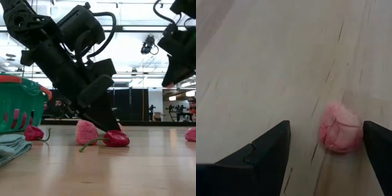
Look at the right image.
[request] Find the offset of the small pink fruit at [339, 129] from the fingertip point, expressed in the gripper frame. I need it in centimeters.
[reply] Right 0.6 centimetres, up 0.5 centimetres, back 0.8 centimetres
